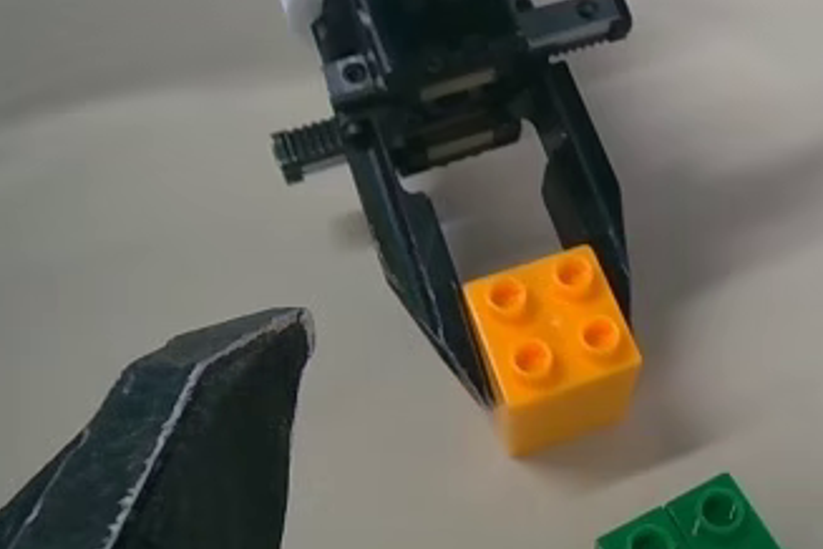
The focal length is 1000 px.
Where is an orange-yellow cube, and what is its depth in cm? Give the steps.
Pixel: (559, 348)
Edge pixels: (528, 265), (582, 431)
Apparent size = √((582 - 528)² + (431 - 265)²) = 175 px
True size ≈ 4.1 cm
Distance from the camera = focal length · true size / apparent size = 1000 · 4.1 / 175 = 23.4 cm
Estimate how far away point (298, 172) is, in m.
0.25
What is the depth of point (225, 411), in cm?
7.8
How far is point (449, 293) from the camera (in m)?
0.22
